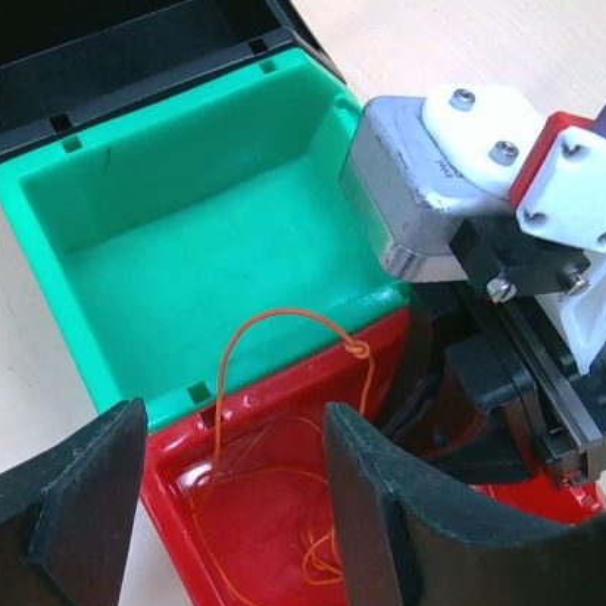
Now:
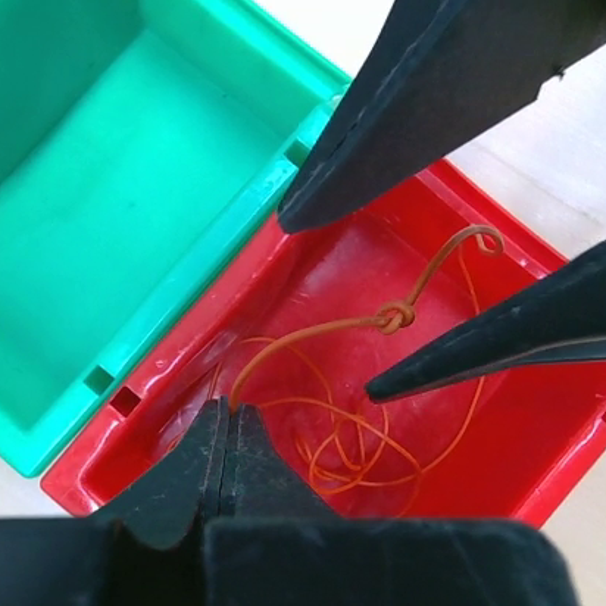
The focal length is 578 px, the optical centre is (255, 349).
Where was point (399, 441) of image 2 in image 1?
hidden
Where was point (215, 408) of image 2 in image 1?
on the gripper
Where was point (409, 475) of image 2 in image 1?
hidden
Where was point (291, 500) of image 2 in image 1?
on the gripper
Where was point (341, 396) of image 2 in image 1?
hidden
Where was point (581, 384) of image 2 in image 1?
out of view
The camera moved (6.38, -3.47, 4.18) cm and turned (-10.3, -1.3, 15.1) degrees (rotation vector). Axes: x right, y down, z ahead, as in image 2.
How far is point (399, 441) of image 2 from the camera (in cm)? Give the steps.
Match in image 1: hidden, so can't triangulate
Depth ≈ 23.8 cm
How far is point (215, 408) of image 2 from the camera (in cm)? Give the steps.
Match in image 1: it moves with the camera, so can't triangulate
Depth ≈ 13.6 cm
